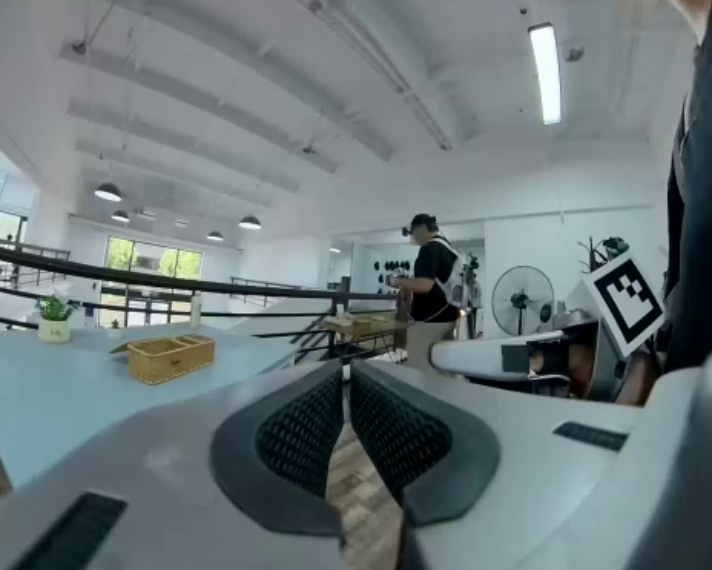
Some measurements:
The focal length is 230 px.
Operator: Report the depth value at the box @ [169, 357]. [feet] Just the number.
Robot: 1.9
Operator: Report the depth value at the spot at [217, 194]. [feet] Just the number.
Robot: 17.7
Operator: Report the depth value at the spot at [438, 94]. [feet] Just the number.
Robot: 7.0
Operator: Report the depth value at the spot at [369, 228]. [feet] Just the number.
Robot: 13.9
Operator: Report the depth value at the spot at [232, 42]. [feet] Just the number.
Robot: 5.0
